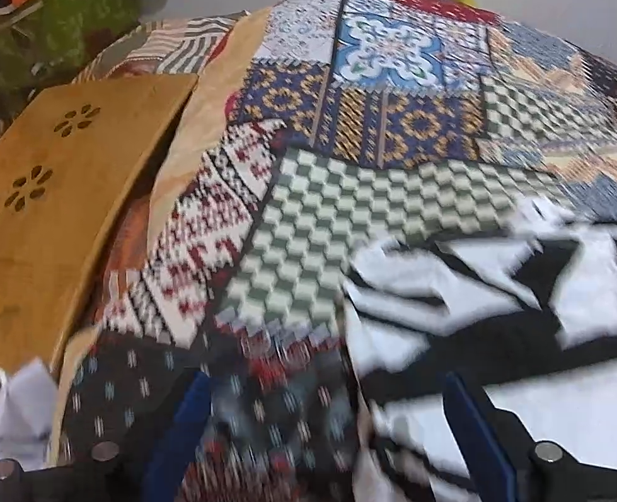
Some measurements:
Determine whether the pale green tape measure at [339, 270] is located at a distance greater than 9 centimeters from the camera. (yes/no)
no pale green tape measure visible
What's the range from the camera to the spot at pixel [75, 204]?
roughly 38.3 centimeters
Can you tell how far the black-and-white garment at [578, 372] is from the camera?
roughly 16.5 centimeters
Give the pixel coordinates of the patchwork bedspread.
[376, 170]
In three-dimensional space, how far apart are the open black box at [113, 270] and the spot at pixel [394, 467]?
not in this picture
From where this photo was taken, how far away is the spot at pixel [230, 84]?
roughly 43.7 centimeters
